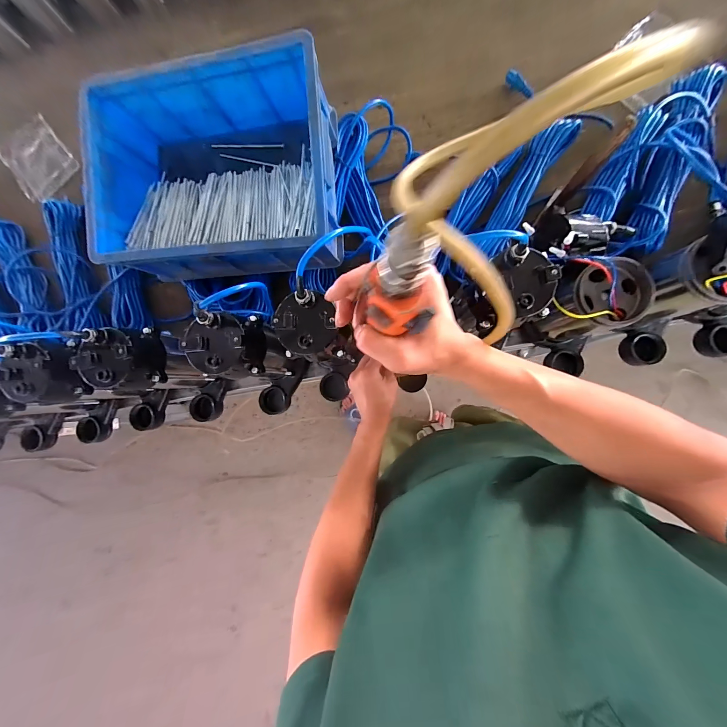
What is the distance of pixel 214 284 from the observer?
2.109ft

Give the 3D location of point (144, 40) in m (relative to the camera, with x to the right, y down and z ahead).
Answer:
(-0.627, -0.923, 0.890)

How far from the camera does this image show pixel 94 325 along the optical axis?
0.659 metres

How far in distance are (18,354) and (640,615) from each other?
2.380 feet

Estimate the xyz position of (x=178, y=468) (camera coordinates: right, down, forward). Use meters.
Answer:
(-0.827, 0.473, 1.393)

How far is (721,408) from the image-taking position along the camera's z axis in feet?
4.098

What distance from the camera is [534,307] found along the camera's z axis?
0.370 meters

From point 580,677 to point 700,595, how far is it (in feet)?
0.267

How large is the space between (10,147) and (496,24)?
4.037ft

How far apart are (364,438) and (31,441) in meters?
0.747

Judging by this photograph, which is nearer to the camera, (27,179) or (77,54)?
(27,179)

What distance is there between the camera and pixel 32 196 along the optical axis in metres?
0.767

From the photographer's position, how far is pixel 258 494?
1.605 metres

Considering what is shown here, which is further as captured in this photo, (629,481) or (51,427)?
(51,427)

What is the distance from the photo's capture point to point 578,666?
0.585ft

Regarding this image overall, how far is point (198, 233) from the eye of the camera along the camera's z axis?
1.898 feet

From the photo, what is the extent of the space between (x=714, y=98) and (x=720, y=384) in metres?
1.224

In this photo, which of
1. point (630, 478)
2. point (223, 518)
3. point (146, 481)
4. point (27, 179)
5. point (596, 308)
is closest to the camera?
point (630, 478)

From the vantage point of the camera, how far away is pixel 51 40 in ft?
2.789

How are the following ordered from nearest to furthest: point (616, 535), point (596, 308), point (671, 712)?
point (671, 712) < point (616, 535) < point (596, 308)

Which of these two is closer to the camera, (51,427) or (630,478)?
(630,478)

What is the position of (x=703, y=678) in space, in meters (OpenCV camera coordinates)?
(0.161, 0.149, 0.147)

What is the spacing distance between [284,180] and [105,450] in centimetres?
156.0
